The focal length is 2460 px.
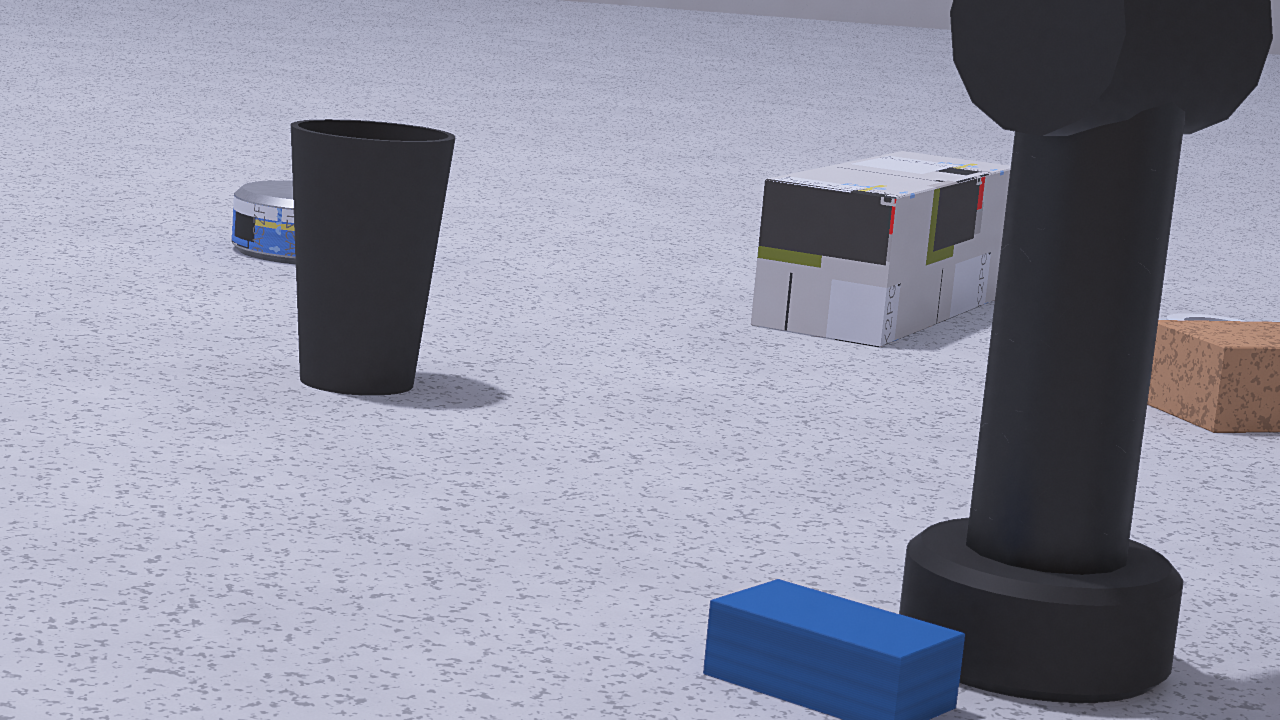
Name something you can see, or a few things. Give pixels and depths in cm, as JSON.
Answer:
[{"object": "cup", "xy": [365, 248], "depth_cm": 101.2}]

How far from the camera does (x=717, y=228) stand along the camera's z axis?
1599mm

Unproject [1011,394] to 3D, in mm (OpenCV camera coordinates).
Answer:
(109, 10, 723)

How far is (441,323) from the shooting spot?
120.1cm

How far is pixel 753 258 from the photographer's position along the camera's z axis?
4.884 ft

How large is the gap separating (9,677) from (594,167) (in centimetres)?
122.5

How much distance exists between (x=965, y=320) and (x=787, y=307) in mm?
132

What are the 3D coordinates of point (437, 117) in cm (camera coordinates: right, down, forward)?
(-17.3, -20.7, 209.9)

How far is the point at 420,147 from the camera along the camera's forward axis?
39.68 inches

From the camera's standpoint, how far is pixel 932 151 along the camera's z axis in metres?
2.180

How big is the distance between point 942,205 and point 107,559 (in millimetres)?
631

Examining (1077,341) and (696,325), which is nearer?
(1077,341)

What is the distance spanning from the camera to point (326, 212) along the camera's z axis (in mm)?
1011

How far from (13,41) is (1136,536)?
1762 mm

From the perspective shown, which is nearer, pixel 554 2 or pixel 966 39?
pixel 966 39

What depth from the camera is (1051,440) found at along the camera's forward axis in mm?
717

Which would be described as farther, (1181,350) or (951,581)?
(1181,350)

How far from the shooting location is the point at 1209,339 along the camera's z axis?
1113mm
